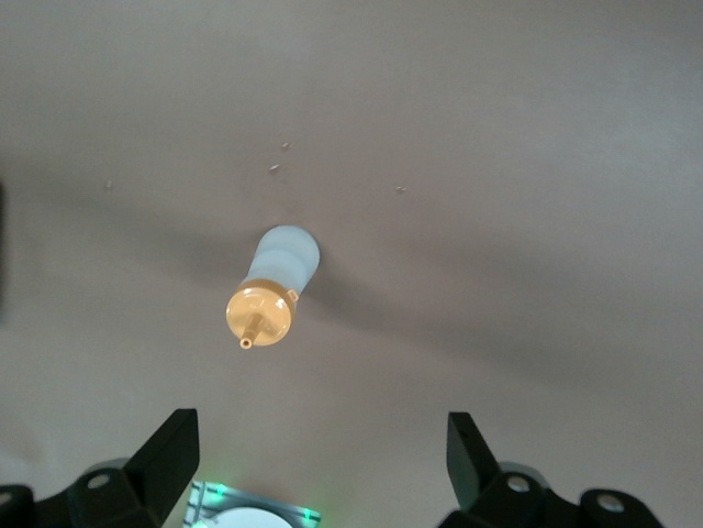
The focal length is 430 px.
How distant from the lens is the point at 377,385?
548mm

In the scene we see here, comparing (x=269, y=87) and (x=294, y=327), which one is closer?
(x=269, y=87)

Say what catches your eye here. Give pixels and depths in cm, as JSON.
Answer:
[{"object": "sauce bottle", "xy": [275, 288], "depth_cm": 33.9}]

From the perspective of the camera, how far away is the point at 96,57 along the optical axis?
1.407ft

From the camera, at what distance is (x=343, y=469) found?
598 mm

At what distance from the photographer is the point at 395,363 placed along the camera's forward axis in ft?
1.757

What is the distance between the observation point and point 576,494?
59.6 centimetres

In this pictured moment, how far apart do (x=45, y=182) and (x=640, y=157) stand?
2.128 feet

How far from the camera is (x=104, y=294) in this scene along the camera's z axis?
1.704 ft

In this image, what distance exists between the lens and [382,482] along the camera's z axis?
23.75 inches

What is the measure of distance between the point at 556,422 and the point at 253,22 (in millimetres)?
594

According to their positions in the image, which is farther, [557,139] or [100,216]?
[100,216]

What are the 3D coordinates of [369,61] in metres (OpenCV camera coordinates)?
(0.015, -0.203, 0.419)

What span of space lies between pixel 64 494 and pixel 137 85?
0.439m

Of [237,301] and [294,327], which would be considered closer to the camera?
[237,301]

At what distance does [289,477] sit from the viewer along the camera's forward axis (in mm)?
608

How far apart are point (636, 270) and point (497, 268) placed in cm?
15.9

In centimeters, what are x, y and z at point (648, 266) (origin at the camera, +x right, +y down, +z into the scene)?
(33.5, 0.1, 47.9)
